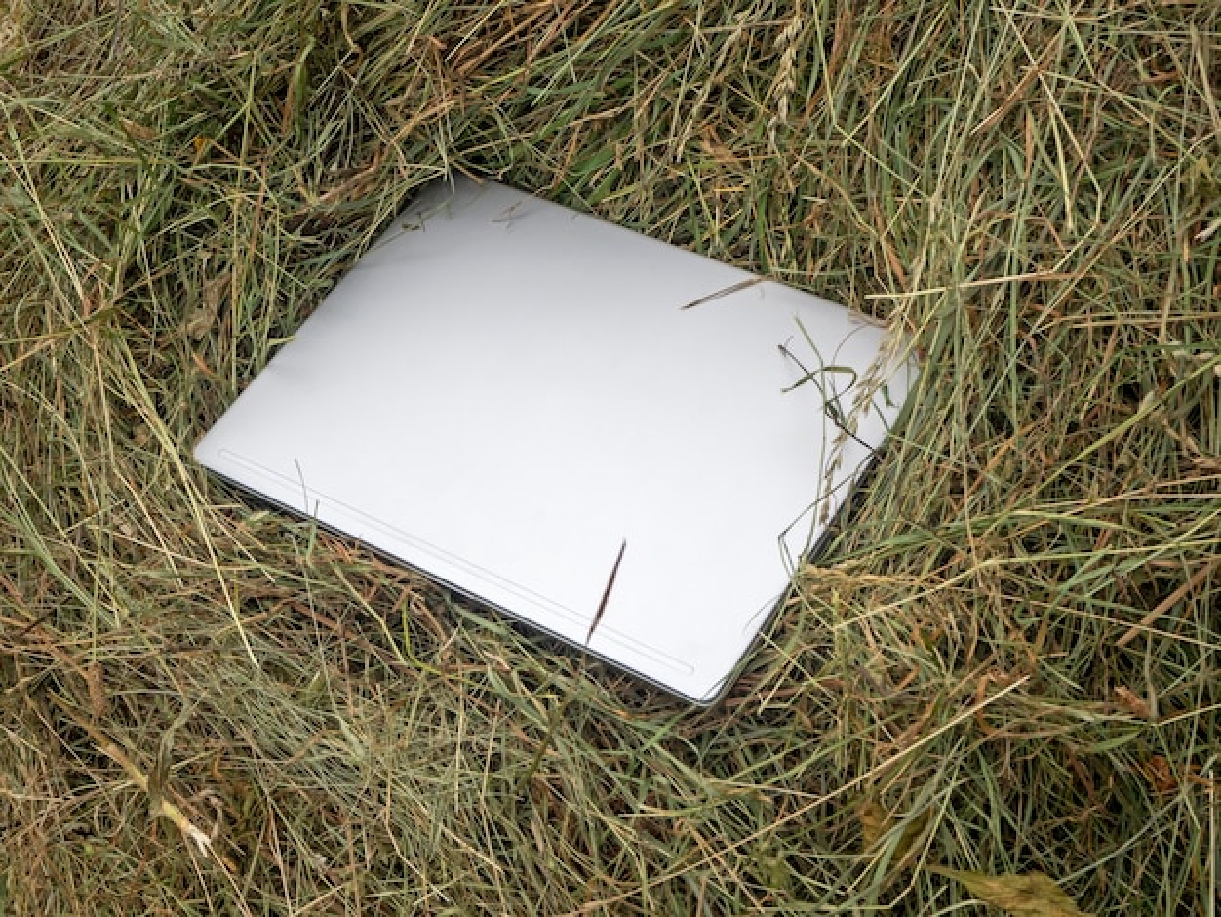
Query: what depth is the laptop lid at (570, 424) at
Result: 125.3 cm
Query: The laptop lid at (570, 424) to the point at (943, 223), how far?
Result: 23.3 cm
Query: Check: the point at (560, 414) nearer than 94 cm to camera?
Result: no
